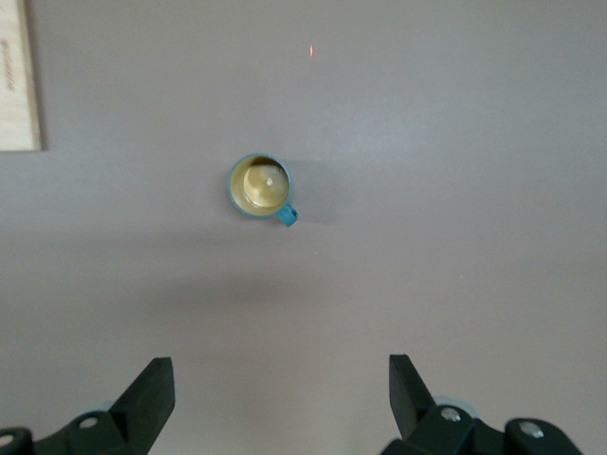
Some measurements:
Where in the image can you see the cup?

(261,187)

